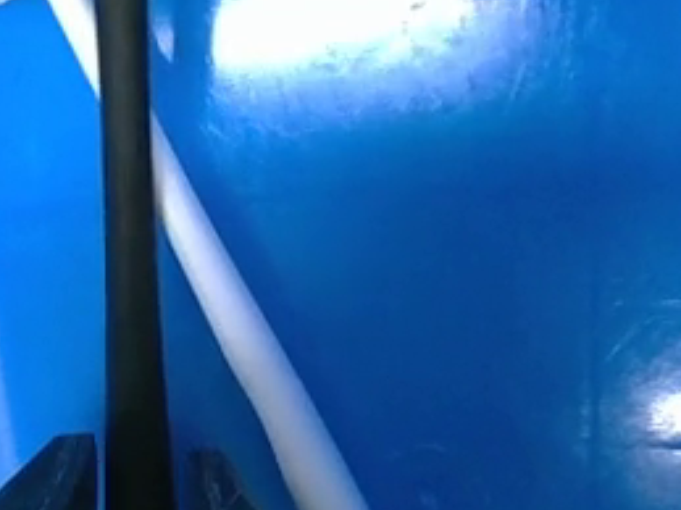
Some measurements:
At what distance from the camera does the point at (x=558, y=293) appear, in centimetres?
It's roughly 13.4 cm from the lens.
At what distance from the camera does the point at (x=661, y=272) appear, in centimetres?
It's roughly 13.1 cm from the lens.
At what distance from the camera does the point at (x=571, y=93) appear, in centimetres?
It's roughly 12.8 cm from the lens.
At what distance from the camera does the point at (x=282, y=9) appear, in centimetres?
It's roughly 13.2 cm from the lens.
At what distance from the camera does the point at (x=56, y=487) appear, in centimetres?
It's roughly 11.6 cm from the lens.
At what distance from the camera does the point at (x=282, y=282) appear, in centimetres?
It's roughly 14.0 cm from the lens.
